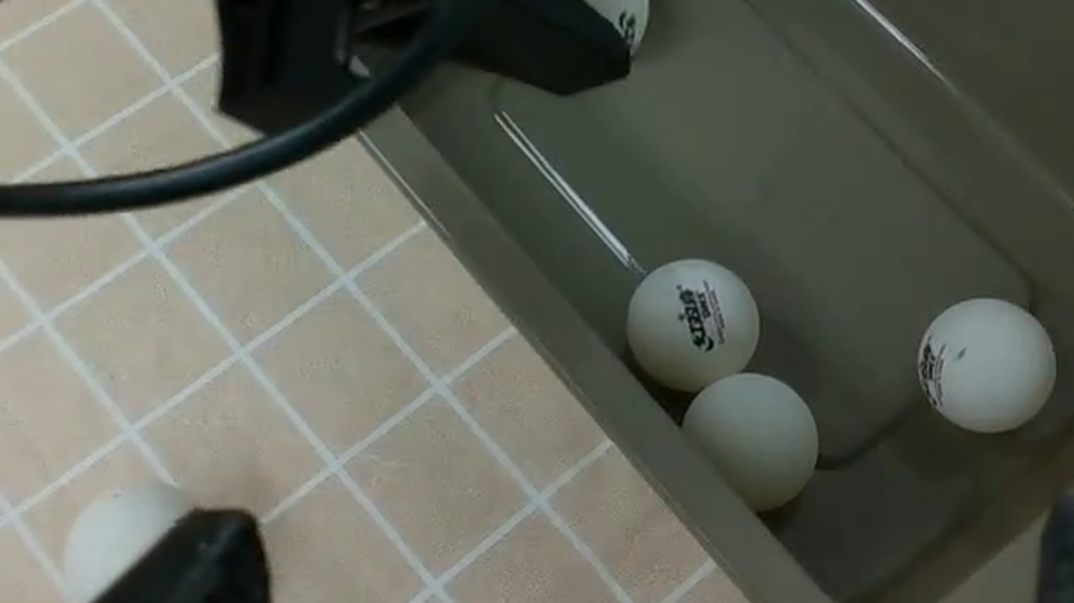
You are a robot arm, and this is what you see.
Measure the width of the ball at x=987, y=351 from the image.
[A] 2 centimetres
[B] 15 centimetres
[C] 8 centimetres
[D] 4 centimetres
D
